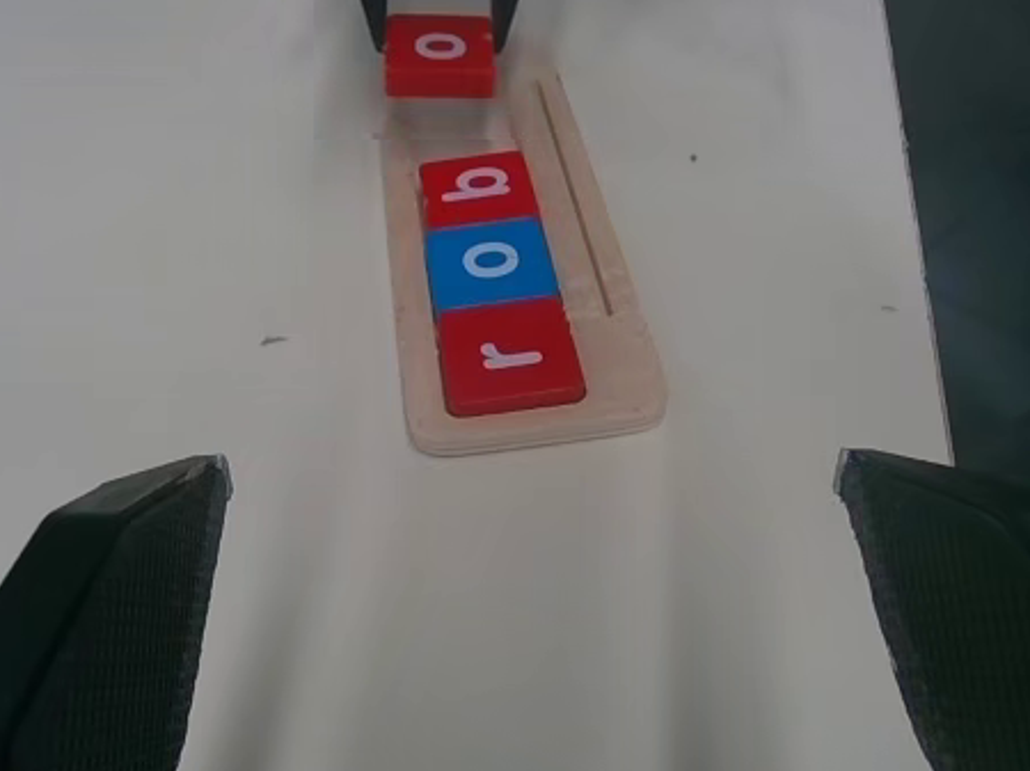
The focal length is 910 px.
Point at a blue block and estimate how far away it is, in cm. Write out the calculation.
Location: (484, 264)
Endpoints: (430, 272), (548, 255)
Apparent size = sqrt((548 - 430)**2 + (272 - 255)**2) = 119 px
Real size ~ 3.0 cm
Depth = focal length * real size / apparent size = 910 * 3.0 / 119 = 22.9 cm
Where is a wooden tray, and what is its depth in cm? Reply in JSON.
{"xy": [626, 401], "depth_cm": 20.7}
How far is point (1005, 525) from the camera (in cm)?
7.4
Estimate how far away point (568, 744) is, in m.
0.161
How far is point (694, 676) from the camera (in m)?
0.166
